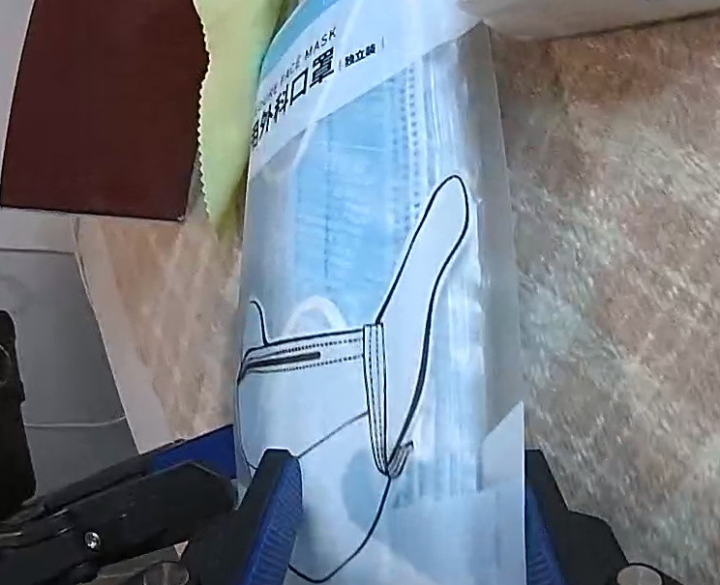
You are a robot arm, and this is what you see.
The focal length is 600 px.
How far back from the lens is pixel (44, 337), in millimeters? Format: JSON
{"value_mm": 679}
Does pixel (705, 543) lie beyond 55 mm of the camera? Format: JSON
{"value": true}
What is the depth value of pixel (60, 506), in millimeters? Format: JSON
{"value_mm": 141}
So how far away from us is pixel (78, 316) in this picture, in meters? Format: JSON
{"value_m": 0.694}
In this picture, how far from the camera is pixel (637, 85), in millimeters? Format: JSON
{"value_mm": 102}
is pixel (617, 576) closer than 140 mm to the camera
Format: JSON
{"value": true}
